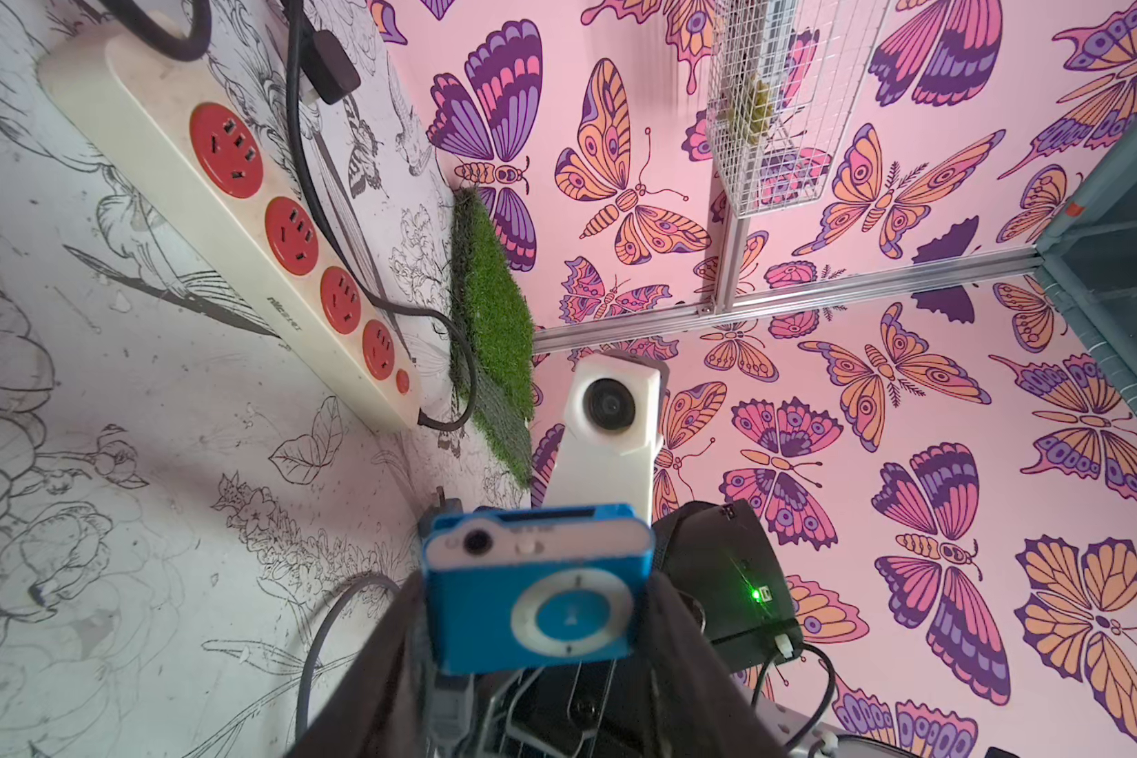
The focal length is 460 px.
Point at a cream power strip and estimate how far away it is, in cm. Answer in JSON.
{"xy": [149, 107], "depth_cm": 16.7}
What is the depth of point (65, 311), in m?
0.157
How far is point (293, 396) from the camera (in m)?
0.259
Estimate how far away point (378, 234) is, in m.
0.393
